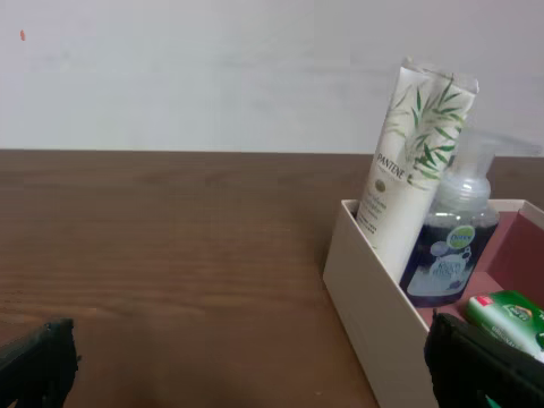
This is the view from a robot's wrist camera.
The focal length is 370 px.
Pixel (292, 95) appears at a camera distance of 0.593 metres.
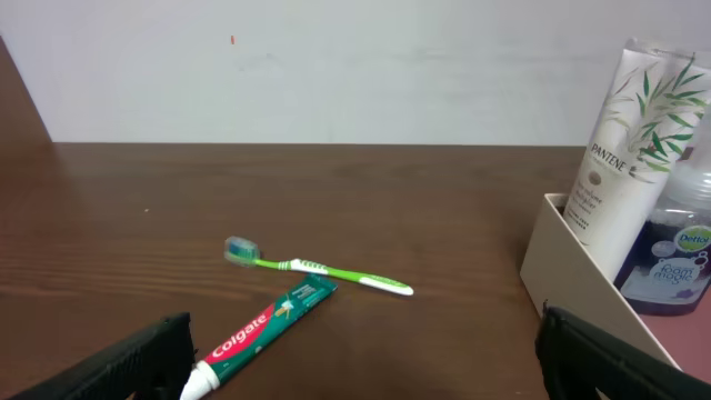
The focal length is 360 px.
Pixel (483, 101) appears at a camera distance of 0.573 metres.
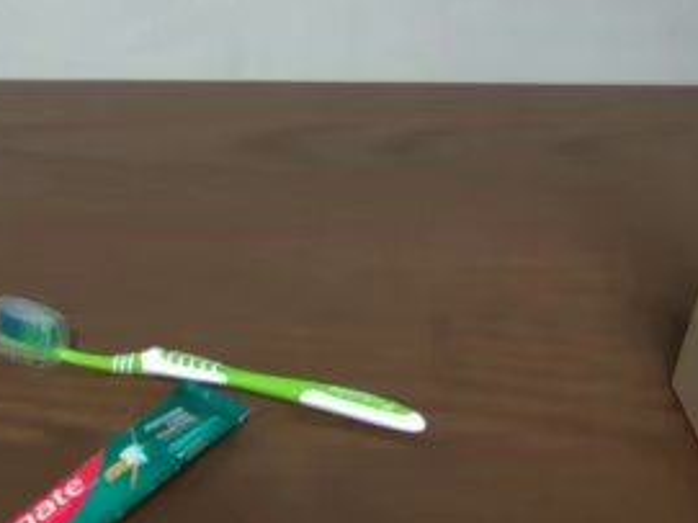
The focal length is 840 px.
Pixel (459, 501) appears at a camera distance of 0.310 metres.
